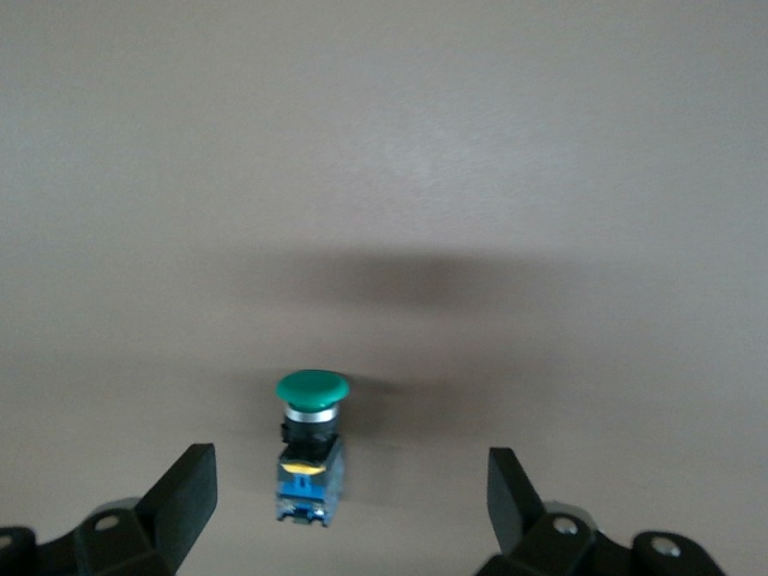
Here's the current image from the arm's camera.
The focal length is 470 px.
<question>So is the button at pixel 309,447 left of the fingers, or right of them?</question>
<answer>left</answer>
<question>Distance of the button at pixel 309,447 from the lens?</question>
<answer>24.5 centimetres</answer>
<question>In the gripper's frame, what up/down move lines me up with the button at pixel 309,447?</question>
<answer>down: 3.3 centimetres</answer>
